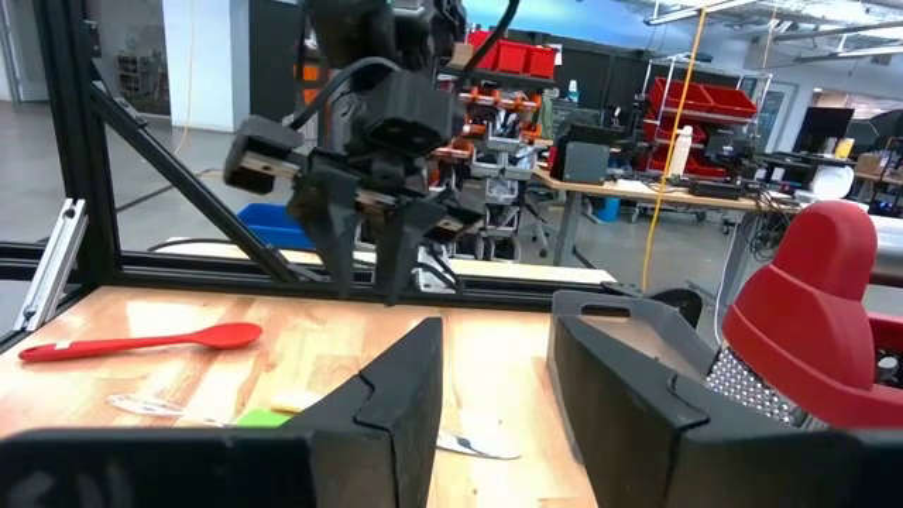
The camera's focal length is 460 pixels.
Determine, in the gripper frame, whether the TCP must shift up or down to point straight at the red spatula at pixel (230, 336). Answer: Down
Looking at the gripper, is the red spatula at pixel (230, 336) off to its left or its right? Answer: Left
